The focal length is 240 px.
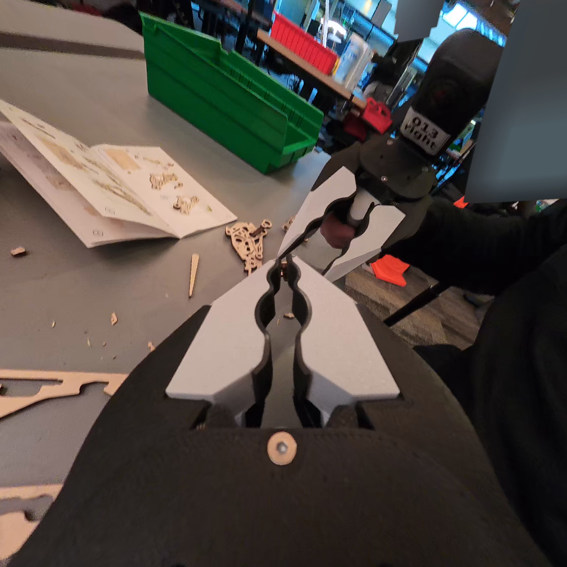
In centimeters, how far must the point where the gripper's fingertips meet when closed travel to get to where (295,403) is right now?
12.4

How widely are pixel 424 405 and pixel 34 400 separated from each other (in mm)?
189

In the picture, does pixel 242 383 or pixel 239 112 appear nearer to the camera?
pixel 242 383

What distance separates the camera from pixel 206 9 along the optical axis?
2590 mm

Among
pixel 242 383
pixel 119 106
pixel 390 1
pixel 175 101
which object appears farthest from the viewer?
pixel 390 1

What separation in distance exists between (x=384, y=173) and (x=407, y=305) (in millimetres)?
581

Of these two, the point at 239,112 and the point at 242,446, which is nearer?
the point at 242,446

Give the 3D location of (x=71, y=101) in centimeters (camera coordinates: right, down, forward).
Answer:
(-28.7, -24.6, 32.2)

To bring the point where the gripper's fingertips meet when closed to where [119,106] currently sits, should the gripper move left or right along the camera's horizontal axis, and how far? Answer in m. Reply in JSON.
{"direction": "left", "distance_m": 0.255}

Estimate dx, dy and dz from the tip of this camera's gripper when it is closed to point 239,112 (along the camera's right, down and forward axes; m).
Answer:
(-0.072, -0.264, 0.236)

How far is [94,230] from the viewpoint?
18.6cm

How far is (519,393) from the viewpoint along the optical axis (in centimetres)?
17.9

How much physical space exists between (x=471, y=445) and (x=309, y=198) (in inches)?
7.34

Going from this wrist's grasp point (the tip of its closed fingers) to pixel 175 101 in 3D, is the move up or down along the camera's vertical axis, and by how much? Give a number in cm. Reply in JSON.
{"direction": "up", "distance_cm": 31.0}

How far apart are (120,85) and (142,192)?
0.308m

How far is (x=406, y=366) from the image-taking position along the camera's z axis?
70 millimetres

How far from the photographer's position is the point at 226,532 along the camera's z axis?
39mm

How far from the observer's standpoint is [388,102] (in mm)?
2372

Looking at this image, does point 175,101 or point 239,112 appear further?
point 175,101

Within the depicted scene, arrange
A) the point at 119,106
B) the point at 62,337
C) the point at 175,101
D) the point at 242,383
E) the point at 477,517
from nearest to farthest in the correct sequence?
the point at 477,517, the point at 242,383, the point at 62,337, the point at 119,106, the point at 175,101

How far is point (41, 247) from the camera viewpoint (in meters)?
0.186

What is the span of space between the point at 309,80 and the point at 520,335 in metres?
1.816

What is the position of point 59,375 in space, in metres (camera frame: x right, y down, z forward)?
(-0.133, 0.055, 0.142)

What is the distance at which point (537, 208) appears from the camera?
1.735 metres

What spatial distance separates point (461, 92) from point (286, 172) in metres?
0.379

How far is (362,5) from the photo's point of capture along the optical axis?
4.423 meters

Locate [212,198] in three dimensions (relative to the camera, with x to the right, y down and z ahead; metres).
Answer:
(-0.096, -0.116, 0.324)
